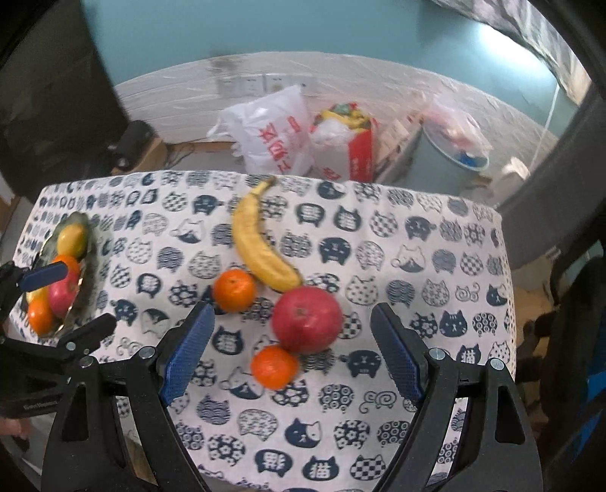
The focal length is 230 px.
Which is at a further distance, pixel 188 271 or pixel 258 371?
pixel 188 271

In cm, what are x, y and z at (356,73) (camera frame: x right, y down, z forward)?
(19.3, -52.1, 54.8)

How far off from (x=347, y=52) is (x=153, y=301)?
2.475 feet

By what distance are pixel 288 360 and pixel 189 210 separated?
0.797ft

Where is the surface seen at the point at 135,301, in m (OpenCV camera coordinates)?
(-0.207, 0.074, 0.251)

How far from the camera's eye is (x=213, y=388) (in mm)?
218

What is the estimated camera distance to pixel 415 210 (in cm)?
28.9

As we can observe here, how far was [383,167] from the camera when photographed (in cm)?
70.4

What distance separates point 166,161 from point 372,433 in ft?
3.751

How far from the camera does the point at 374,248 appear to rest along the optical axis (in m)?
0.283

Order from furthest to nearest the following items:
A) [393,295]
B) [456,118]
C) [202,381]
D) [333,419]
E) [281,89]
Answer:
[281,89] > [456,118] > [393,295] > [202,381] > [333,419]

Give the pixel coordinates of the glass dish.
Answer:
[79, 295]

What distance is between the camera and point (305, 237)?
0.296m

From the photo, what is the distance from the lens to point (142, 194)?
1.064 ft

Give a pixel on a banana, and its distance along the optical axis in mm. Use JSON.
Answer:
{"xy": [261, 246], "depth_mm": 265}

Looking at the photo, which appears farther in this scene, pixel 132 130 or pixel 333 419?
pixel 132 130

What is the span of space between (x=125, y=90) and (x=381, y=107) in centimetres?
101.0

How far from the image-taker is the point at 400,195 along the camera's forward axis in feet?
0.980

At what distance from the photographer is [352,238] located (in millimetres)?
292
